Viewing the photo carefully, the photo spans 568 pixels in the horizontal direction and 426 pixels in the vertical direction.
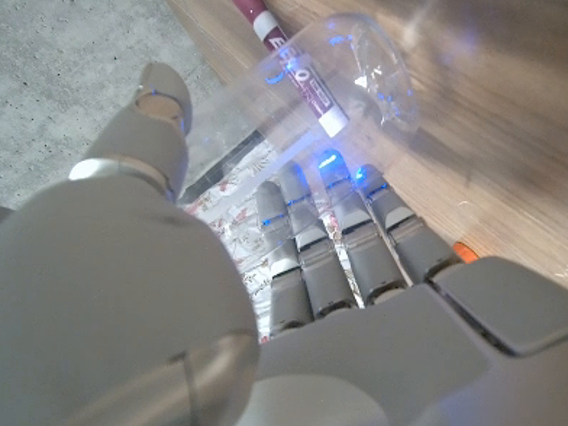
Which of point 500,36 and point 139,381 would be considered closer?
point 139,381

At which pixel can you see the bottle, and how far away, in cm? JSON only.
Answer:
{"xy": [357, 73], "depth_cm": 13.1}

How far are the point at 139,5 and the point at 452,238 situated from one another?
763mm

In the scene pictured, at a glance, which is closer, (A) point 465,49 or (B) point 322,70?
(A) point 465,49

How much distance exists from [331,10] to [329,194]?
0.336 ft

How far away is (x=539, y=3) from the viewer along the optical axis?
0.079 m

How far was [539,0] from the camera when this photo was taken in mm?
78

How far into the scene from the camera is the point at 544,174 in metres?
0.111

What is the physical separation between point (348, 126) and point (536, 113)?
6.6 centimetres

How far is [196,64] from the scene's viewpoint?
0.844 meters

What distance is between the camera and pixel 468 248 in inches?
8.33

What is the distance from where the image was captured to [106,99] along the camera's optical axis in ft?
2.608

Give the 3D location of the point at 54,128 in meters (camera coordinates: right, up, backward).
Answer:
(-0.481, 0.163, -0.780)

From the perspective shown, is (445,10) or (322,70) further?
(322,70)

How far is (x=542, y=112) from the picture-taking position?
0.097 metres

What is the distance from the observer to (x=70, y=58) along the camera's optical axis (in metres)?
0.726

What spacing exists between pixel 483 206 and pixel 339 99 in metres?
0.098

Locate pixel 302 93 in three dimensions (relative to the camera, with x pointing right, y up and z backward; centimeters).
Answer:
(0.8, 4.3, -13.1)
